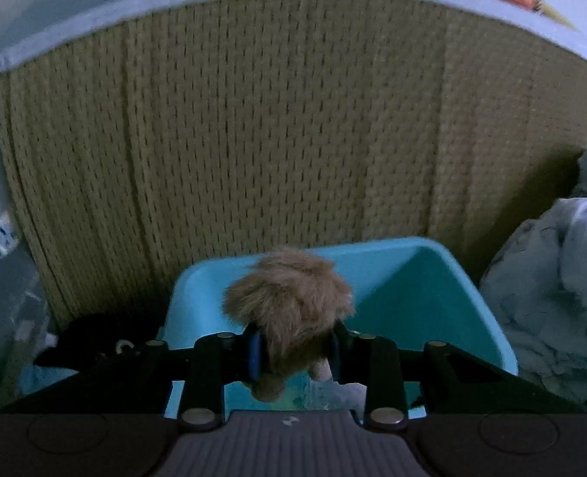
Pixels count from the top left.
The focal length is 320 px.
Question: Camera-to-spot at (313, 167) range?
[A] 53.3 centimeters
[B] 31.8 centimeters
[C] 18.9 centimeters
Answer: [B]

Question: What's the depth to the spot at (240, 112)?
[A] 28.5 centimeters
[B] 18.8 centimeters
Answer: [A]

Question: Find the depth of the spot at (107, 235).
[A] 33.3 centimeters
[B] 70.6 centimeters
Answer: [A]

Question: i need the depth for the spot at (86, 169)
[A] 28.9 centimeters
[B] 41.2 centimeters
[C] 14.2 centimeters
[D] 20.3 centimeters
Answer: [A]

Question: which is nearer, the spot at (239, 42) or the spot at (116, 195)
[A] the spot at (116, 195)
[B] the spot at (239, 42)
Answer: [B]

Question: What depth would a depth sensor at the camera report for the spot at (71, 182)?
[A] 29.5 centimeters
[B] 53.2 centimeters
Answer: [A]

